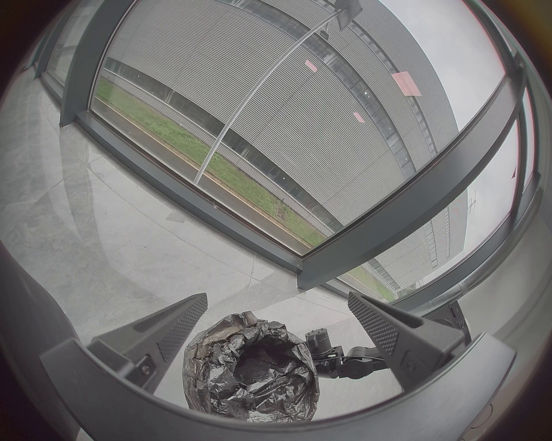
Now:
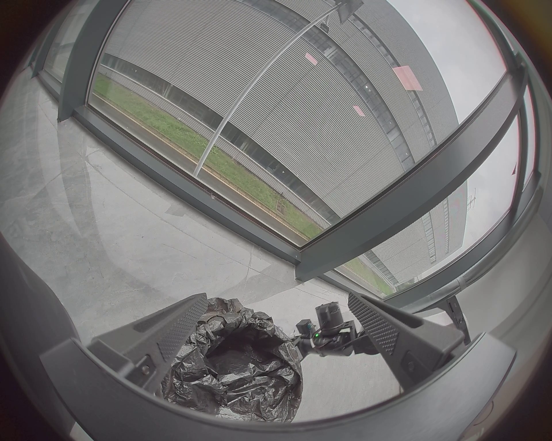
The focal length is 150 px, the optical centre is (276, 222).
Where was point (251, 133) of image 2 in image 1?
[252, 140]
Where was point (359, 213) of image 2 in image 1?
[361, 219]
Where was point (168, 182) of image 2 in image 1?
[168, 190]
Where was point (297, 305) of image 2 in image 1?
[299, 314]
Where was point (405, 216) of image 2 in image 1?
[407, 222]
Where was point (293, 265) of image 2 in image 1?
[295, 274]
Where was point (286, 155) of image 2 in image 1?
[287, 162]
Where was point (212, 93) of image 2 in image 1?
[213, 100]
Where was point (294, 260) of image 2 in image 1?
[296, 269]
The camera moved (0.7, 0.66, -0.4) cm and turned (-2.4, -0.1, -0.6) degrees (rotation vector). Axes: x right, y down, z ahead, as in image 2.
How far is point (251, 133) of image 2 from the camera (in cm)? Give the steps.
Match in image 1: (252, 140)
Lens distortion: too large to triangulate
Depth: about 44.9 cm
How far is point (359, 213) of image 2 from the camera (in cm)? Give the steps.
Match in image 1: (361, 219)
Lens distortion: too large to triangulate
Depth: about 60.4 cm
